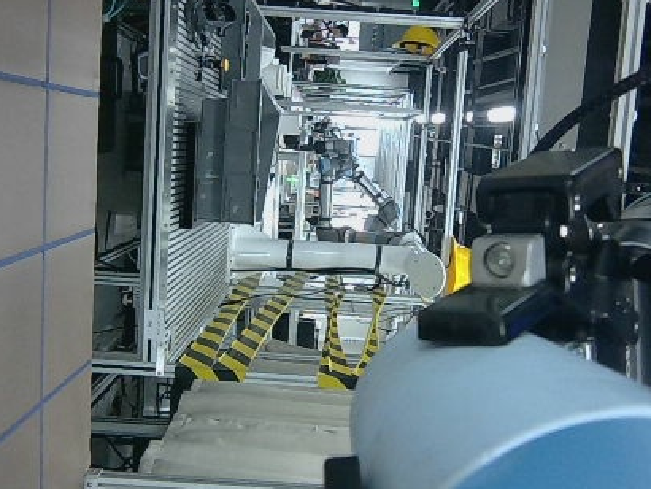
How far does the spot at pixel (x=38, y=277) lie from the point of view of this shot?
1087 millimeters

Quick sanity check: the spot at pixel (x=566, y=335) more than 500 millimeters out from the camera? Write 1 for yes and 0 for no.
0

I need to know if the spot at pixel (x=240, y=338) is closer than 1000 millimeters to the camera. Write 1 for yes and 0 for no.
0

